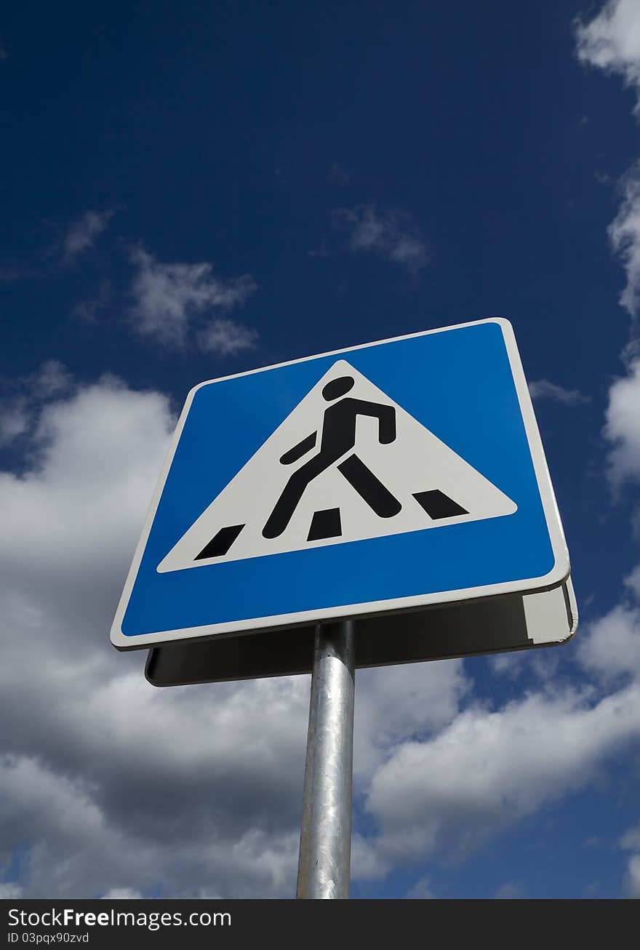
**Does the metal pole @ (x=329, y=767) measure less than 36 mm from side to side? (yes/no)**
no

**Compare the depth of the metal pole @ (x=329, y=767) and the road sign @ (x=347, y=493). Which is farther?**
the road sign

